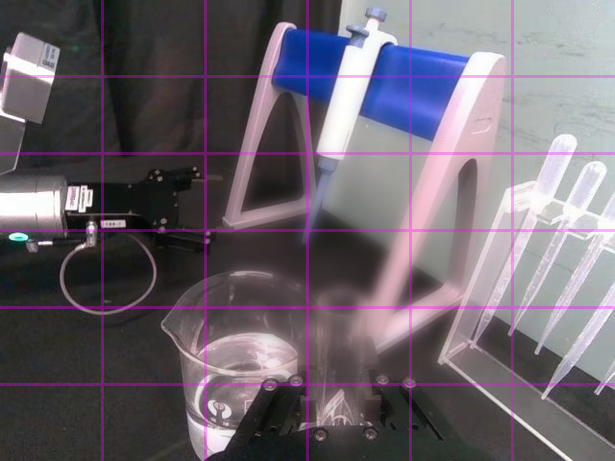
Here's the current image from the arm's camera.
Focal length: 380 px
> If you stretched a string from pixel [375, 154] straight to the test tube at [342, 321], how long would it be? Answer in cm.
Straight line: 81.7 cm.
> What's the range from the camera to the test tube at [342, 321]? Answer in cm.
I'd estimate 12.7 cm.
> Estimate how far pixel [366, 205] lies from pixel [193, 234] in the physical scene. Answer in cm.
Around 66.9 cm.
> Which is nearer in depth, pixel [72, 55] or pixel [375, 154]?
It's pixel [72, 55].
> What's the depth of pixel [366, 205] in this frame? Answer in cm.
98.1 cm from the camera.
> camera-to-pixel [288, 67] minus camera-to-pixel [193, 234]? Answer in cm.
Roughly 8.7 cm farther from the camera.
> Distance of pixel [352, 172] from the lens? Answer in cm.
Pixel [352, 172] sits about 98.2 cm away.
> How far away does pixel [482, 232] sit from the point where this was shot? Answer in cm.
Depth: 77.0 cm.
